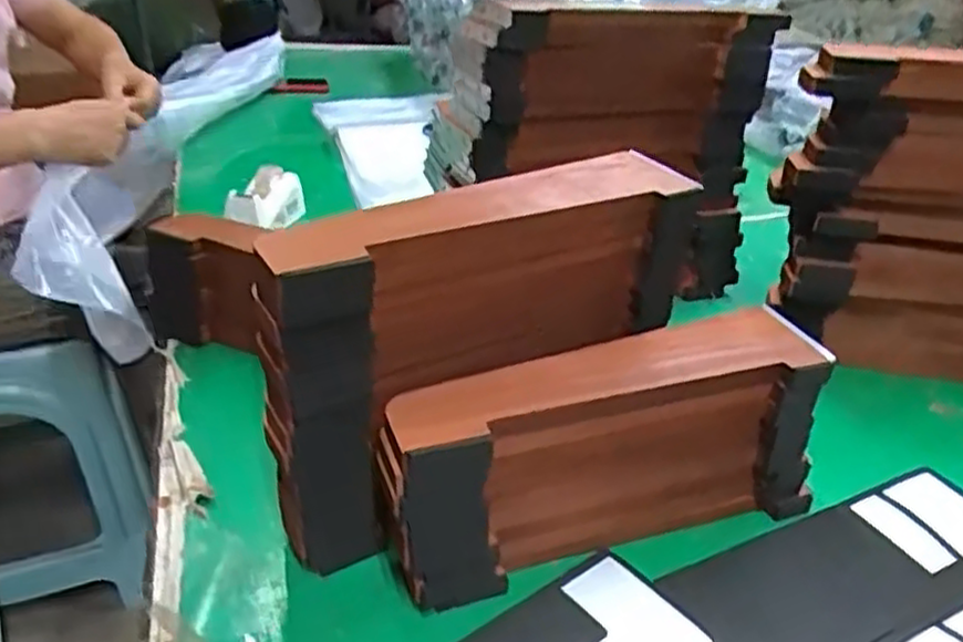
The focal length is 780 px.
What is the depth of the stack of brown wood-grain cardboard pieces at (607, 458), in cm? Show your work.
Edge pixels: (381, 493), (831, 370)
Real span ≈ 30.9 cm
Apparent span = sqrt((831 - 381)^2 + (493 - 370)^2) = 467 px
Depth = focal length * real span / apparent span = 780 * 30.9 / 467 = 51.6 cm
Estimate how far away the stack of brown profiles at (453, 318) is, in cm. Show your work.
Edge pixels: (153, 322), (687, 242)
Real span ≈ 36.2 cm
Apparent span = sqrt((687 - 153)^2 + (322 - 242)^2) = 540 px
Depth = focal length * real span / apparent span = 780 * 36.2 / 540 = 52.3 cm
